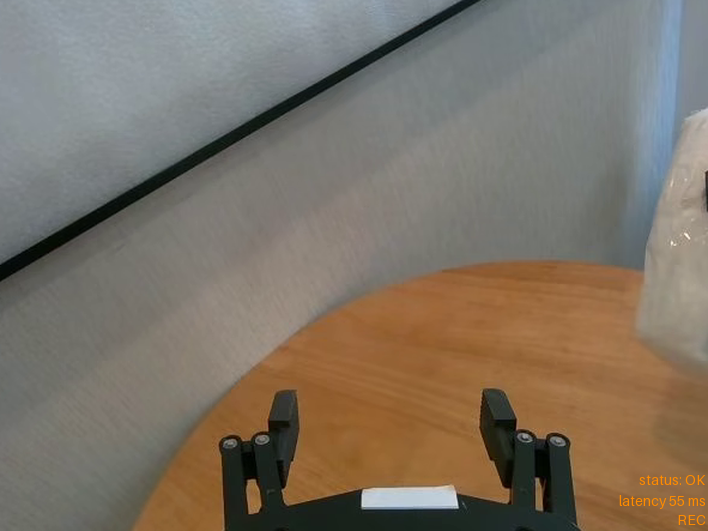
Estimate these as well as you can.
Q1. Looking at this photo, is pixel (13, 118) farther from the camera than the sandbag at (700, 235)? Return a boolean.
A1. true

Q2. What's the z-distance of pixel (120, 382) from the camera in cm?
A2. About 47.5 cm.

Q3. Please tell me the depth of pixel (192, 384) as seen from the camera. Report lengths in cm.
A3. It's about 52.2 cm away.

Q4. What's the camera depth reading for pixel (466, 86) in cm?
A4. It's about 65.5 cm away.

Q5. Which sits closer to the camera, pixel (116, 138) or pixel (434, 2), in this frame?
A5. Pretty sure it's pixel (116, 138).

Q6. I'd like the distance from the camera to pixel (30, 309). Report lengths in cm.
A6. The depth is 41.3 cm.

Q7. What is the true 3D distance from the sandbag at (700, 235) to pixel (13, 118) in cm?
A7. Close to 45.3 cm.

